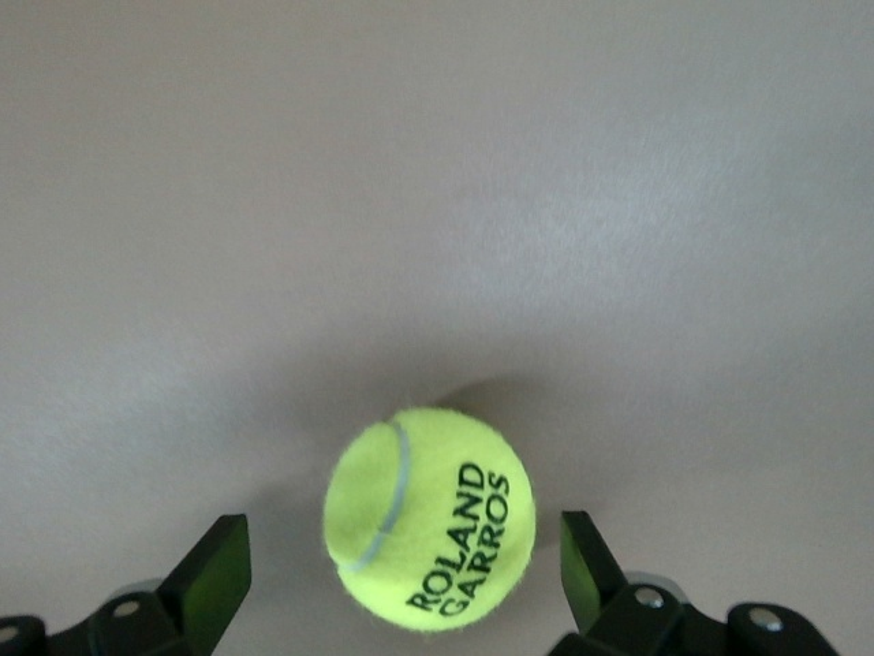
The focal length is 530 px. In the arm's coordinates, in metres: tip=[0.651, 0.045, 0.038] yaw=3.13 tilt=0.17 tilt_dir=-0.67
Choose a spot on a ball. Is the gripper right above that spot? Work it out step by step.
Ball: at (429, 517)
Going straight down, the gripper lands at: (405, 522)
Error right in the image ~ 0.009 m
Error up in the image ~ 0.007 m
Image right, in the arm's axes = (cos(yaw), sin(yaw)) = (cos(3.13), sin(3.13)) = (-1.000, 0.012)
Image up, in the arm's axes = (-sin(yaw), cos(yaw)) = (-0.012, -1.000)
Move = error right * image right + error up * image up = 0.009 * (-1.000, 0.012) + 0.007 * (-0.012, -1.000) = (-0.009, -0.007) m
Goal = tip + move = (0.651, 0.045) + (-0.009, -0.007) = (0.642, 0.038) m
Distance to move = sqrt((-0.009)**2 + (-0.007)**2) = 0.011 m
Lined up (within 0.02 m)? 0.011 < 0.02, so yes
